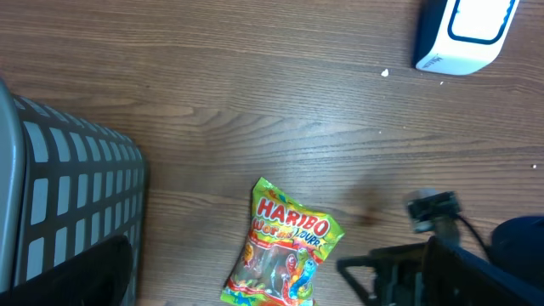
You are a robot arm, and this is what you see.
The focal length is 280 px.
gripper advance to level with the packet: 218 millimetres
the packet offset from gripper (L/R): right 29 millimetres
